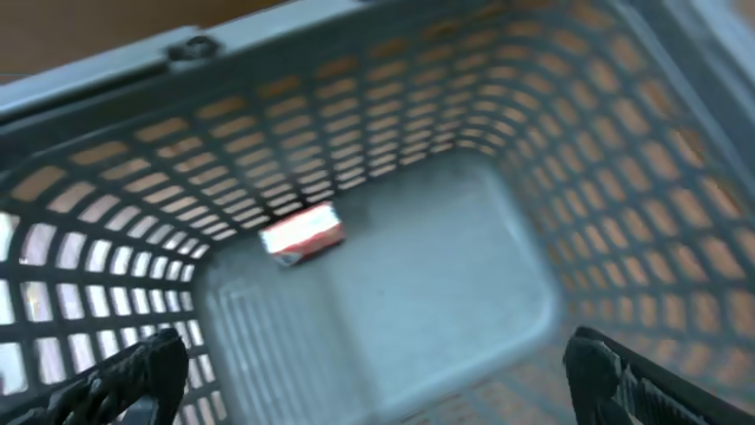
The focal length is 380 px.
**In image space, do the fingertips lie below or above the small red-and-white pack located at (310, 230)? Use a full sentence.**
In the image, the fingertips are below the small red-and-white pack located at (310, 230).

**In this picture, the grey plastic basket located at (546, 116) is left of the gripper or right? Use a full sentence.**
Measured against the claw, the grey plastic basket located at (546, 116) lies right.

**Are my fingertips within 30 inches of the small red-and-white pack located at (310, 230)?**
Yes.

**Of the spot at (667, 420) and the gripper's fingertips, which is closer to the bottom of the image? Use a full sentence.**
The spot at (667, 420) is closer to the bottom edge than the gripper's fingertips.

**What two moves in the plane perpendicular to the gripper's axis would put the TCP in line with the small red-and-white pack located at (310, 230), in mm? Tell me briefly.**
The gripper should go 65 millimeters left and 106 millimeters down.

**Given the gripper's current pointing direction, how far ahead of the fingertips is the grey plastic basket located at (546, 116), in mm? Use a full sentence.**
In the pointing direction, the distance still to close between the jaws and the grey plastic basket located at (546, 116) is 252 millimeters.

